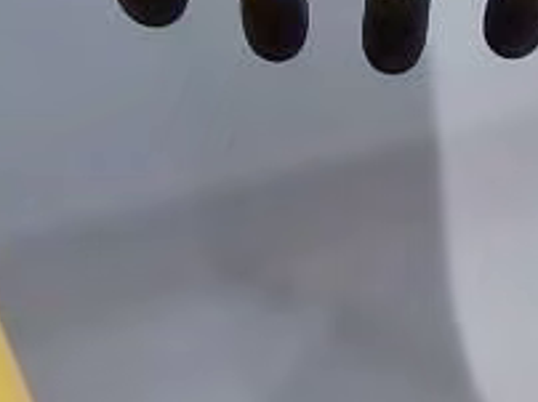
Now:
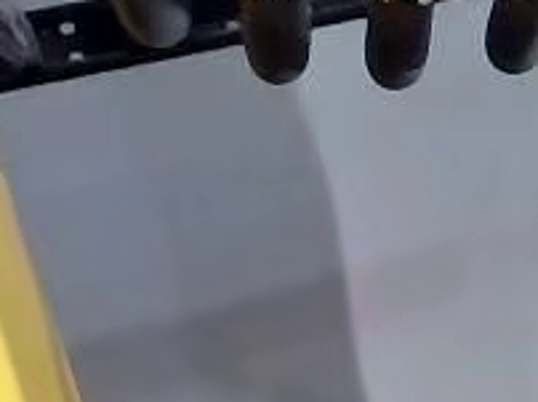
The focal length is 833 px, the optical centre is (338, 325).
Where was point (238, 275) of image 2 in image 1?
[272, 134]
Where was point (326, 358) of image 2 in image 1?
[402, 268]
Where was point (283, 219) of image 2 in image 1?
[346, 43]
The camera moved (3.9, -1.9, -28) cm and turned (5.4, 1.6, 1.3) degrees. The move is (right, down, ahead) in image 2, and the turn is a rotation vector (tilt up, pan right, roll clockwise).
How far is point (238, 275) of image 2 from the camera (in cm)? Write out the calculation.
Match in image 1: (272, 134)
Lens distortion: small
Without the rotation = (272, 134) rotated by (-5.4, -1.6, -1.3) degrees = (246, 217)
Parallax in y = 217 - 275 = -58 px
Pixels from centre = 217 - 325 = -108 px
Depth = (focal length * move down - pixels from centre * move ahead) / parallax = (833 * (-1.9) - (-108) * (-28)) / (-58) = (-1582.7 - 3024) / (-58) = -4606.7 / (-58) = 79.4 cm
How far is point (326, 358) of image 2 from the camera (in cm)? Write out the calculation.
Match in image 1: (402, 268)
Lens distortion: small
Without the rotation = (402, 268) rotated by (-5.4, -1.6, -1.3) degrees = (378, 345)
Parallax in x = 378 - 326 = 52 px
Pixels from centre = 378 - 338 = 40 px
Depth = (focal length * move right - pixels from centre * move ahead) / parallax = (833 * 3.9 - 40 * (-28)) / 52 = (3248.7 - (-1120)) / 52 = 4368.7 / 52 = 84.0 cm
